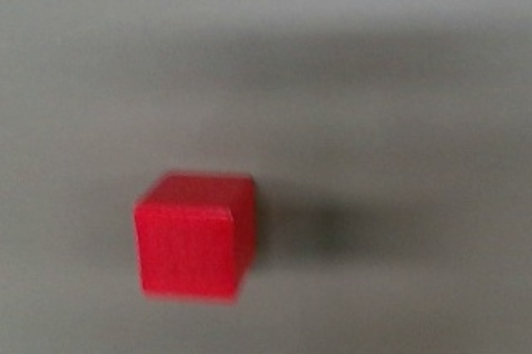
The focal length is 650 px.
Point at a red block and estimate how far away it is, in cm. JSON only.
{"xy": [197, 235], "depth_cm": 29.8}
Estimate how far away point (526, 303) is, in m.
0.343
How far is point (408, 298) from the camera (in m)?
0.351
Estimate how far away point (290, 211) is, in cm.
34.3
